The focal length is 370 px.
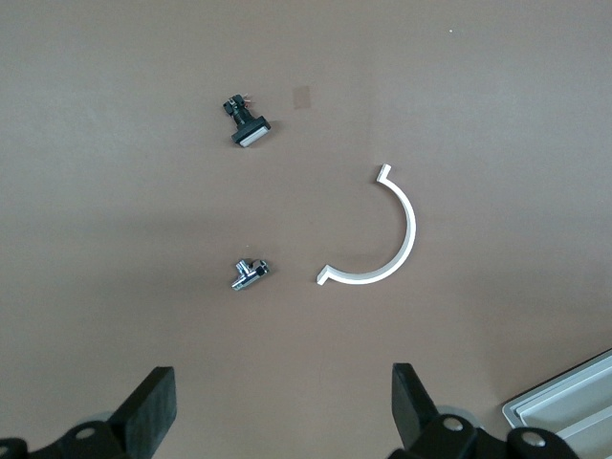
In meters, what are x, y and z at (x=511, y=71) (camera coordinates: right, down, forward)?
(0.271, -0.218, 0.492)

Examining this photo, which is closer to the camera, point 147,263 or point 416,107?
point 416,107

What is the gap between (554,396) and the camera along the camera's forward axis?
558mm

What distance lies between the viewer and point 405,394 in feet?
0.412

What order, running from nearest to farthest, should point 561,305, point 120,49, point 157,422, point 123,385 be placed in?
point 157,422 < point 120,49 < point 561,305 < point 123,385

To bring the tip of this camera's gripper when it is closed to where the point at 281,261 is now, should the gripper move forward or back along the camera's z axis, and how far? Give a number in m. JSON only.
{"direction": "forward", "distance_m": 0.384}

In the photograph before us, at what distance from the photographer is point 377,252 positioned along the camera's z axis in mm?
543

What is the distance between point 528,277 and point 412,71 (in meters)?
0.344

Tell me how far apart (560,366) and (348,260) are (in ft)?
1.234

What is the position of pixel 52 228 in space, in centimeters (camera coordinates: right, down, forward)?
(-38.0, -0.8, 54.3)

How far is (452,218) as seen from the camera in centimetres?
53.2

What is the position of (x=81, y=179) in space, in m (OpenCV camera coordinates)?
(-0.327, -0.078, 0.529)

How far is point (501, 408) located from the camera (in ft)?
1.933

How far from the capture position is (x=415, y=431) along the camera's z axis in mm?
116

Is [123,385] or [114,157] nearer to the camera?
[114,157]

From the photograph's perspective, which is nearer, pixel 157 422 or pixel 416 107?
pixel 157 422

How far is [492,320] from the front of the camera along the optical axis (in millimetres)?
561

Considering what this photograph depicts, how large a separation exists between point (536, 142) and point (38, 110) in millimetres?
694

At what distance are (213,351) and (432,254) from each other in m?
0.366

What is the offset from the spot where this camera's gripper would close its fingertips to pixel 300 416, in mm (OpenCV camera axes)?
(-3, 234, 433)

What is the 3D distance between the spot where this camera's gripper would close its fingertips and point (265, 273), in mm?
380

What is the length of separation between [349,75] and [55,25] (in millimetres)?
397

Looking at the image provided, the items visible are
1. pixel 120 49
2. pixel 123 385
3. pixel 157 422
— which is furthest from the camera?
pixel 123 385

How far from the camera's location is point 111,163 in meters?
0.524

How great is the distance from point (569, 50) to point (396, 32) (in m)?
0.230

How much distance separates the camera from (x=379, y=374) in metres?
0.581

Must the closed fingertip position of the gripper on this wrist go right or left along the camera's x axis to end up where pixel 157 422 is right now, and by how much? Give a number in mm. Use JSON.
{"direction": "left", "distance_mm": 45}
